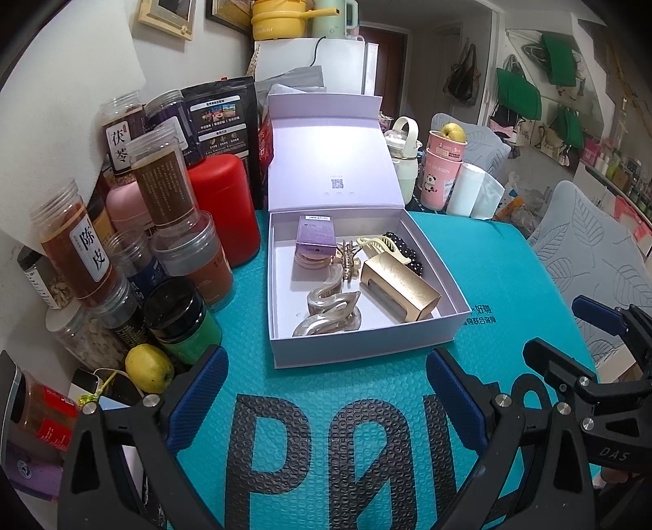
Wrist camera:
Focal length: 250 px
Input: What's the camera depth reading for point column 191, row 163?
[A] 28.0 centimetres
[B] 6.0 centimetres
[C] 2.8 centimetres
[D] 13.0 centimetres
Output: A
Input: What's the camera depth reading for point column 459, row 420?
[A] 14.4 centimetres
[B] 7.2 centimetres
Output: B
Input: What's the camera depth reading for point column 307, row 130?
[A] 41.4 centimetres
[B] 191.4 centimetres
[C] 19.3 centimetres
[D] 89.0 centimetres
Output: A
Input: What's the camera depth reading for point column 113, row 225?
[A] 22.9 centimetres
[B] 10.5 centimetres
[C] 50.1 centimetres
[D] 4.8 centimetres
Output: A
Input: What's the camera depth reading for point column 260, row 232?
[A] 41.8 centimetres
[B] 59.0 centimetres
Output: A
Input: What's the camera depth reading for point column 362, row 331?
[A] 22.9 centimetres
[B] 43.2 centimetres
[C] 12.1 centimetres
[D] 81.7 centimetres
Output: A
